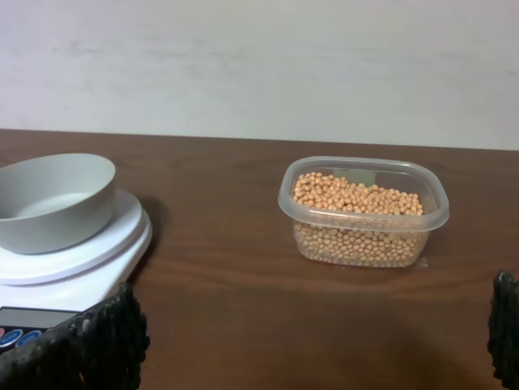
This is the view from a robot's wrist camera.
1. What lateral direction in this image must the scale at (28,290) travel to become aligned with the gripper?
Right.
2. If the robot moves its gripper to the left, does the gripper head toward the bowl at (41,202)? Yes or no?
Yes.
3. Picture-wise, is the bowl at (41,202) up or down from the scale at (28,290)?
Up.
4. Would a 20 cm advance along the gripper axis leave the fingertips short of the level of the scale at (28,290)? Yes or no?
No.
